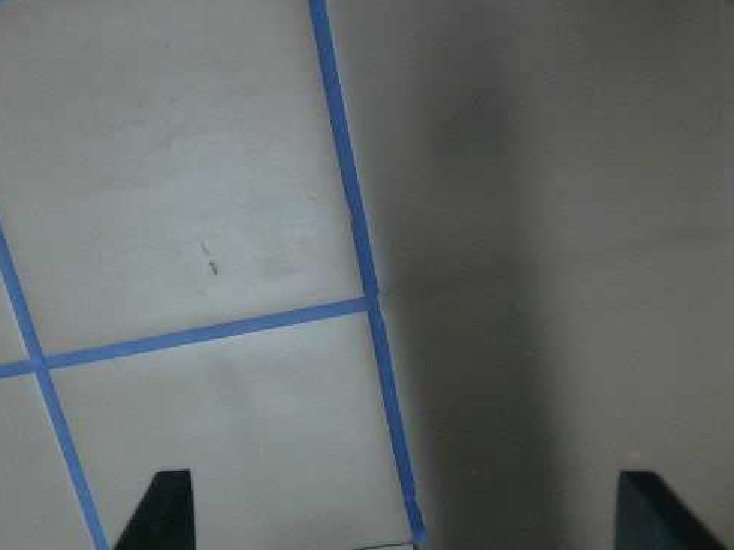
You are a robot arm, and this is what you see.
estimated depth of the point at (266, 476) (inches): 19.8
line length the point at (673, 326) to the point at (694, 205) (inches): 3.2
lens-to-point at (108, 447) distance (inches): 19.5
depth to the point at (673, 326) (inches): 18.7
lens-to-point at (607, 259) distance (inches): 18.2
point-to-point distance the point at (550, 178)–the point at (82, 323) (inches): 12.7
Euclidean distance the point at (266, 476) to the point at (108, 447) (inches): 4.5
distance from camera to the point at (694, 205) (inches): 17.8
